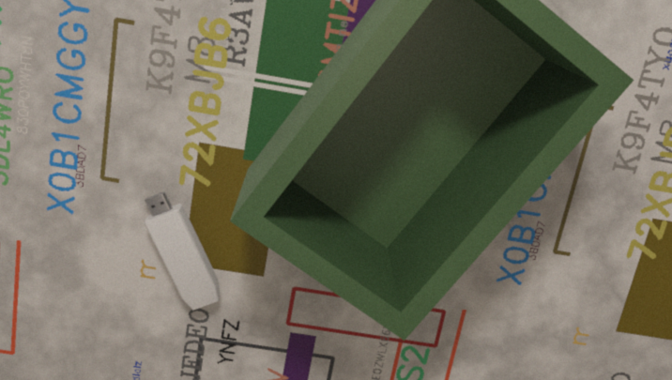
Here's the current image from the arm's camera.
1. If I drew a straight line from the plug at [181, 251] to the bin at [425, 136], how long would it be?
approx. 9.9 centimeters
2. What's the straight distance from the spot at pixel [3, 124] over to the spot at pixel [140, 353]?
approx. 10.2 centimeters
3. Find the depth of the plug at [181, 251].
approx. 27.0 centimeters
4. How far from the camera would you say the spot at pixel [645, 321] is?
approx. 29.1 centimeters
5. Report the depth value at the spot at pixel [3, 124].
approx. 26.2 centimeters
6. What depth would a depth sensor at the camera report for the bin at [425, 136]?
approx. 26.3 centimeters
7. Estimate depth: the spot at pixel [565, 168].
approx. 27.0 centimeters
